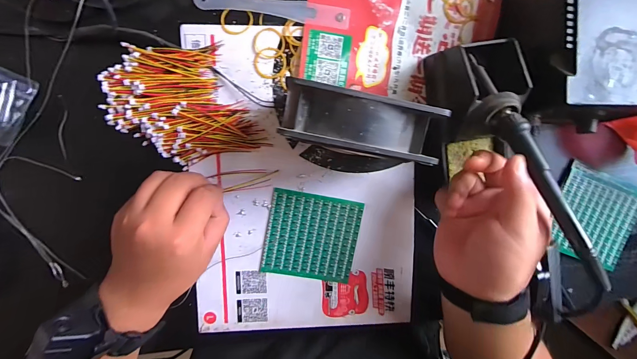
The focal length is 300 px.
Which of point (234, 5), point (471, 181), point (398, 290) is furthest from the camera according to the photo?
point (398, 290)

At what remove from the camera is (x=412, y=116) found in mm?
224

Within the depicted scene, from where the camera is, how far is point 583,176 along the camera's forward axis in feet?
1.15

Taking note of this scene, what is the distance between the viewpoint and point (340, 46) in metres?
0.31

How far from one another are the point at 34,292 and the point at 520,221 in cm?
48.2

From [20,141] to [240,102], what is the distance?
0.713 feet

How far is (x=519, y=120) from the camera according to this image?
25.4 cm

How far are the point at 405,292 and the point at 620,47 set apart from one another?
29.7 cm

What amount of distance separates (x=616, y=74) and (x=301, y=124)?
26.3cm

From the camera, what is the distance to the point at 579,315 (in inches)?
31.19

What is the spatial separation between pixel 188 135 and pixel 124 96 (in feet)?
0.23

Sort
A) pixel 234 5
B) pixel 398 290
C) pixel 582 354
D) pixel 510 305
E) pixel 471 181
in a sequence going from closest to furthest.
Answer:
pixel 510 305 < pixel 471 181 < pixel 234 5 < pixel 398 290 < pixel 582 354

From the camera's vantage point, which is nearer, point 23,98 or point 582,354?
point 23,98

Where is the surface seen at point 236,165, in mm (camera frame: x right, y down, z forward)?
(-86, -15, 318)

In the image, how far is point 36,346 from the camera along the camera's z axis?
215 millimetres

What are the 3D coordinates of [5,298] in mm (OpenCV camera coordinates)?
(-326, 124, 317)

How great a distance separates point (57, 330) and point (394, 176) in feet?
1.02

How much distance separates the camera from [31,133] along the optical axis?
300mm

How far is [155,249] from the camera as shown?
23.5 cm

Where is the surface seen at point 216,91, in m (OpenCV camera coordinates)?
(-0.105, -0.090, 0.311)

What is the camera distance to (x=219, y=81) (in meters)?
0.31

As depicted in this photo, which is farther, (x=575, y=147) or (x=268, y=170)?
(x=575, y=147)

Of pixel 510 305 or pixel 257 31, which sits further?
pixel 257 31
